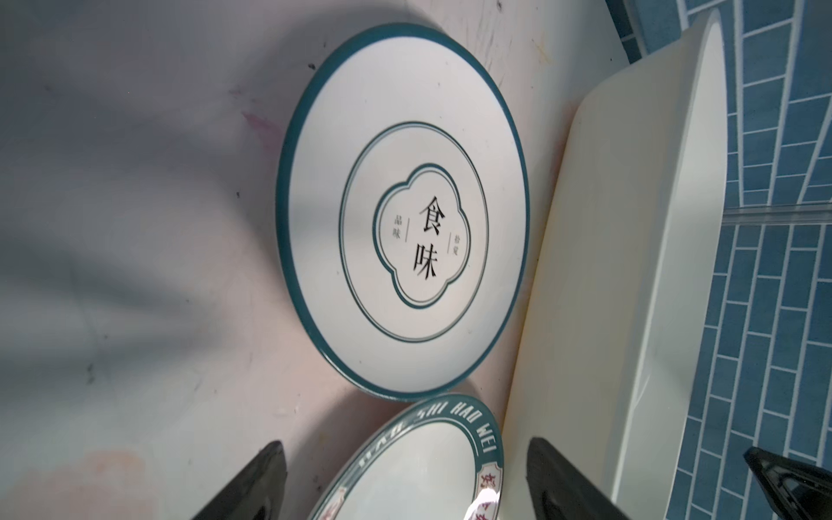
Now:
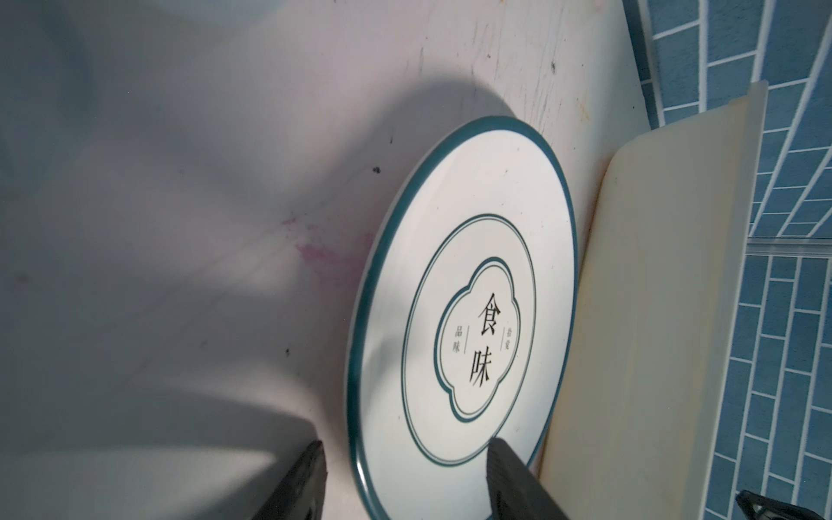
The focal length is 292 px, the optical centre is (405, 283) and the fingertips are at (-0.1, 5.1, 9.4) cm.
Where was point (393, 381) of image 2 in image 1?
[330, 241]
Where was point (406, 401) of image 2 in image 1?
[345, 263]
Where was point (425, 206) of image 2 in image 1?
[350, 96]
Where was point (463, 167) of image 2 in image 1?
[386, 67]
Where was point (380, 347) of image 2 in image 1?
[313, 207]
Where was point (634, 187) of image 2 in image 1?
[594, 127]
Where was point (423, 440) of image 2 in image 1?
[363, 301]
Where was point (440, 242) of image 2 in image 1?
[373, 135]
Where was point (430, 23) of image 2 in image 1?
out of view
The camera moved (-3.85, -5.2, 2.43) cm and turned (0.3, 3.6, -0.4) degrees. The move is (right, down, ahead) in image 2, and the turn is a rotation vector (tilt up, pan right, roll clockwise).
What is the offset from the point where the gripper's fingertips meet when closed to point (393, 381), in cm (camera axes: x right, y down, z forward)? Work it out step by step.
Same point in image 1: (330, 241)
Lens distortion: small, but non-square pixels can throw off triangulation
Estimated depth: about 10.8 cm
Right of the camera: about -0.4 cm
Down from the camera: about 3.4 cm
From the fingertips = (right, down, depth) - fingertips = (-0.4, 3.4, 10.8) - (-0.1, 5.1, 9.4) = (-0.3, -1.7, 1.4) cm
If I closed now, would that point be between the fingertips? no
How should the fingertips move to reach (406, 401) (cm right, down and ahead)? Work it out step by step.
Same point in image 1: (345, 263)
Lens distortion: small
Without the rotation = (345, 263) rotated by (-0.3, -3.6, 0.4) degrees = (326, 264)
Disparity in y = 264 - 401 = -137 px
Pixels from centre = 264 - 283 = -19 px
Depth = (focal length * move down - pixels from centre * move ahead) / disparity = (292 * (-5.2) - (-19) * 2.43) / (-137) = (-1518.4 - (-46.17)) / (-137) = -1472.23 / (-137) = 10.7 cm
Right of the camera: about 0.0 cm
Down from the camera: about 4.0 cm
From the fingertips = (right, down, depth) - fingertips = (0.0, 4.0, 10.7) - (-0.1, 5.1, 9.4) = (0.1, -1.1, 1.3) cm
If I closed now, would that point be between the fingertips? no
